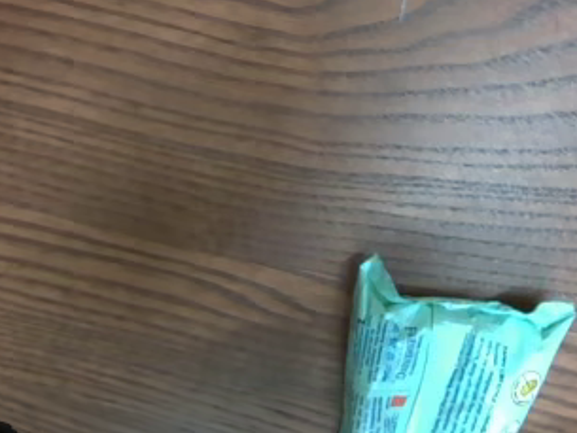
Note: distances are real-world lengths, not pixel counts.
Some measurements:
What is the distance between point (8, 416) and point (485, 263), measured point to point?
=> 0.203 m
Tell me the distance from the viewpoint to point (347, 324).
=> 0.239 m
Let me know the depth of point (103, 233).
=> 0.245 m
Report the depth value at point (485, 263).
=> 0.232 m
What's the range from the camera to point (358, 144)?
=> 0.233 m
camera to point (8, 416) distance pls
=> 0.254 m
